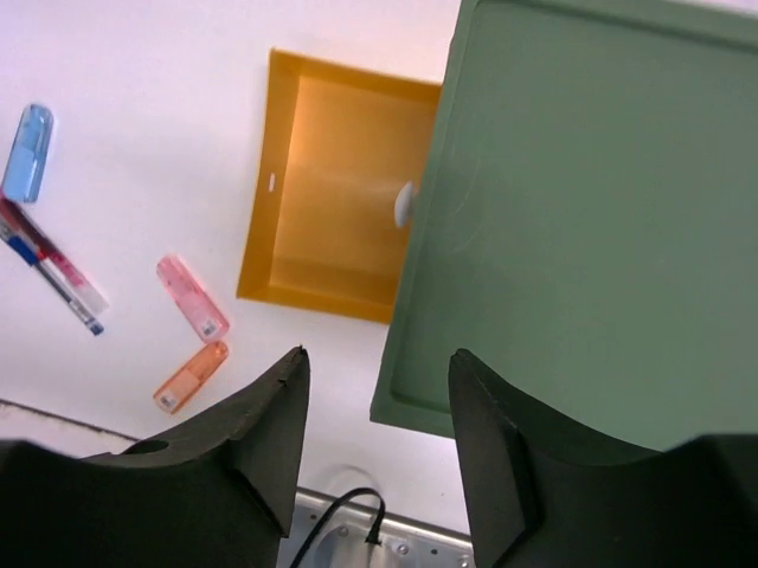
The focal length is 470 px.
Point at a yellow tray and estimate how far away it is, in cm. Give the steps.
Location: (263, 176)
Edge pixels: (310, 311), (356, 68)
Size in the image = sqrt((356 - 310)^2 + (311 - 68)^2) = 247 px
Actual size: about 19.5 cm
Distance from the camera = focal length * actual size / size in the image = 470 * 19.5 / 247 = 37.1 cm
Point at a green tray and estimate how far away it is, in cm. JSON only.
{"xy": [593, 212], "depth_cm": 18.1}
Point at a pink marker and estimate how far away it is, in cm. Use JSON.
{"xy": [192, 299], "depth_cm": 41.2}
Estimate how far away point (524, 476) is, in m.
0.07
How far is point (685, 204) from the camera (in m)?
0.18
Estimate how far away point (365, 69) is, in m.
0.38
